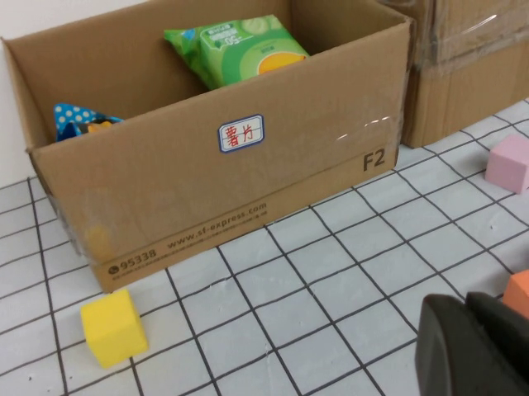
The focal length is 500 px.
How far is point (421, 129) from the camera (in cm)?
51.4
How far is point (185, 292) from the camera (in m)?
0.42
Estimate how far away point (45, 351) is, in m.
0.39
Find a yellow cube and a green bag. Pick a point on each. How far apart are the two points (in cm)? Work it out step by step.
Yellow cube: at (114, 333), depth ≈ 35.5 cm
Green bag: at (228, 53), depth ≈ 47.4 cm
Gap across the image ≈ 24.6 cm
Depth gap = 47.4 - 35.5 = 11.9 cm
Straight-line distance = √(gap across the image² + depth gap²) = √(24.6² + 11.9²) = 27.3 cm
